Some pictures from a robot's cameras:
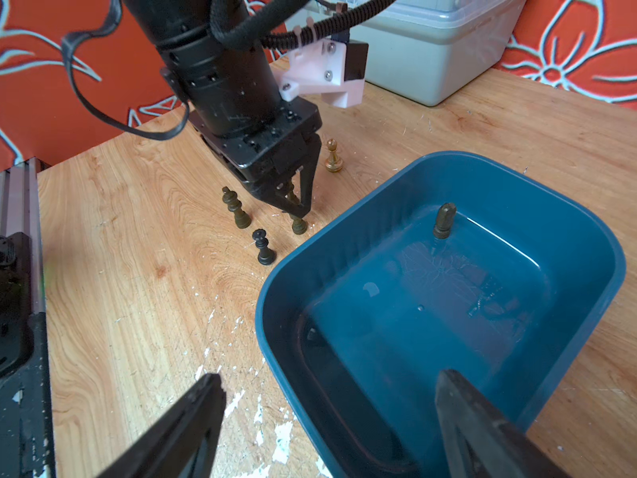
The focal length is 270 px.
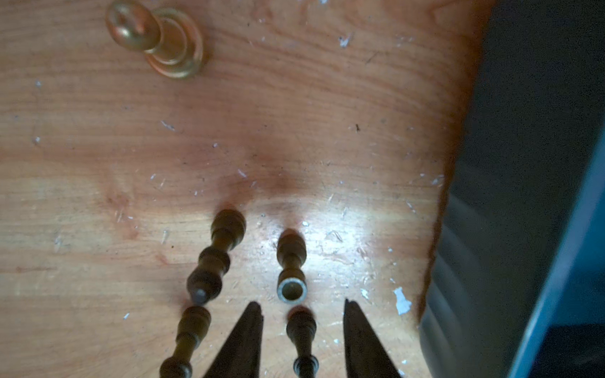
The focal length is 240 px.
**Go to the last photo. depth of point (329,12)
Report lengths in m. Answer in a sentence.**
I'd say 0.099 m.

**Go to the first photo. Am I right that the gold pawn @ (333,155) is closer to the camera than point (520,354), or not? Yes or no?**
No.

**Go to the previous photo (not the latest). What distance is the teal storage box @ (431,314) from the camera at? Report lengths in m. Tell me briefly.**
About 0.235 m from the camera.

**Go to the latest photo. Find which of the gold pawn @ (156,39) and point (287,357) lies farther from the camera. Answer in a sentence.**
Point (287,357) is the more distant one.

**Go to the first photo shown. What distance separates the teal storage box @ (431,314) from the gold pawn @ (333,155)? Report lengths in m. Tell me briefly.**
Around 0.226 m.

